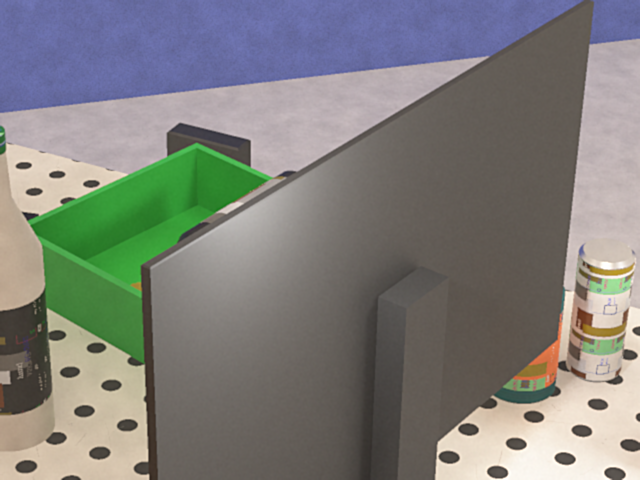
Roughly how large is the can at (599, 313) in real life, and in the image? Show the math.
Actual size ~ 13.9 cm
Edges: (591, 381), (609, 239)
Size in the image = sqrt((609 - 591)**2 + (381 - 239)**2) = 143 px
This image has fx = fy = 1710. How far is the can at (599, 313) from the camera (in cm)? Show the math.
Depth = focal length * actual size / size in the image = 1710 * 13.9 / 143 = 166.2 cm
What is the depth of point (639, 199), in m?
3.850
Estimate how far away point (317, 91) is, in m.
4.303
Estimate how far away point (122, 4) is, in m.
4.120
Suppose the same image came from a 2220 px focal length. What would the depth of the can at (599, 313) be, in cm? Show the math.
Depth = focal length * actual size / size in the image = 2220 * 13.9 / 143 = 215.8 cm
